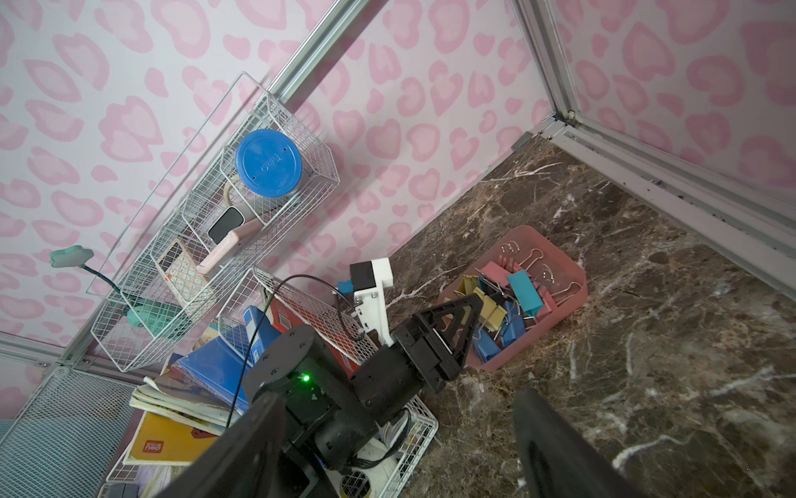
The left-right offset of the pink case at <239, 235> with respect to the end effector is 20.8 cm left.
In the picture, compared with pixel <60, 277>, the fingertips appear lower.
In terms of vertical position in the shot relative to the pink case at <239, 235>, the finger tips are further down.
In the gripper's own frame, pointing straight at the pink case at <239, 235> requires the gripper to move down.
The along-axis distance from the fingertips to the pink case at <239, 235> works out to 27.0 cm.
